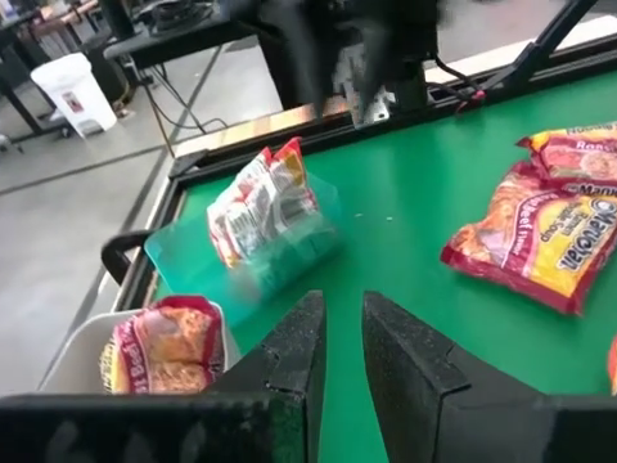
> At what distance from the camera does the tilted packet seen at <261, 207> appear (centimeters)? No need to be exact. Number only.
38
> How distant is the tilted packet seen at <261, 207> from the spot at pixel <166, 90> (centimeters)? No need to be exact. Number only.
393
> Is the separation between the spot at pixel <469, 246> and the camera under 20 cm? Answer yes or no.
no
